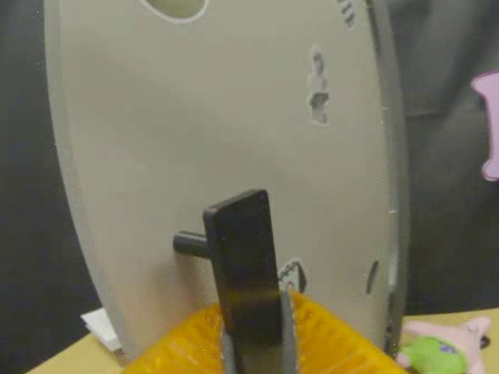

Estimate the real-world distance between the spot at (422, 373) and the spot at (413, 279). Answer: Approximately 38.7 centimeters
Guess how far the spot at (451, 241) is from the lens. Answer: Approximately 84.5 centimeters
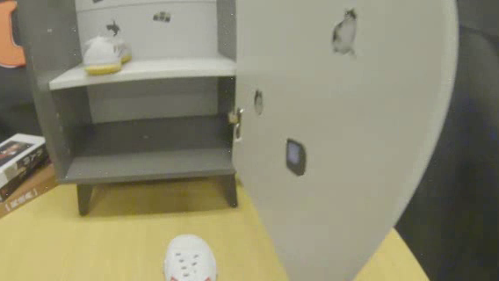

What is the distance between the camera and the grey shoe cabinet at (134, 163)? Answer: Approximately 51.2 centimeters
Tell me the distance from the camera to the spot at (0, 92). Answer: Approximately 67.2 centimeters
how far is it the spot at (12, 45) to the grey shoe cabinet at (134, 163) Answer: Approximately 67.1 centimeters
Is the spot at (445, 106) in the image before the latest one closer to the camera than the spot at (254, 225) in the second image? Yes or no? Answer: No
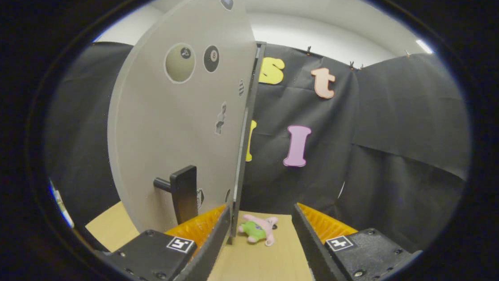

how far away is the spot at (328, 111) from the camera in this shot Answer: Approximately 82.9 centimeters
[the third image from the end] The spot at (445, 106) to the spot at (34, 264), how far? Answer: Approximately 134.1 centimeters
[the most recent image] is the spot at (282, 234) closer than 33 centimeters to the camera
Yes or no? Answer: No
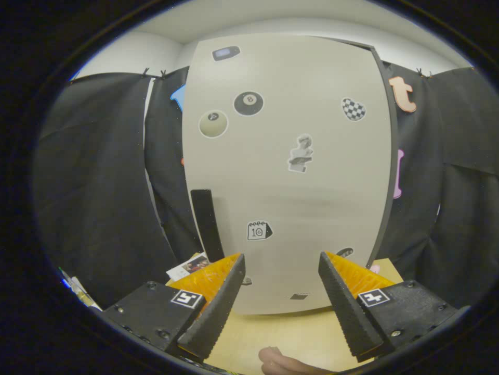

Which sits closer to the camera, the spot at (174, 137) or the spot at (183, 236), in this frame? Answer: The spot at (174, 137)
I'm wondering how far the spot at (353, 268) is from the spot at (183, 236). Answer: Approximately 104.8 centimeters
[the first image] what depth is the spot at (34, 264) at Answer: Approximately 105.8 centimeters
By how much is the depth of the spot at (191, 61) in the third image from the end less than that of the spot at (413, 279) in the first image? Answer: 32.7 centimeters
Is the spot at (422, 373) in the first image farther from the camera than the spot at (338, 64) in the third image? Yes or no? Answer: No
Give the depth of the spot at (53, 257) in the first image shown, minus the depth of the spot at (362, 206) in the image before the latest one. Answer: 50.6 centimeters
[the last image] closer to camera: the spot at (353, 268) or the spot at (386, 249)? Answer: The spot at (353, 268)
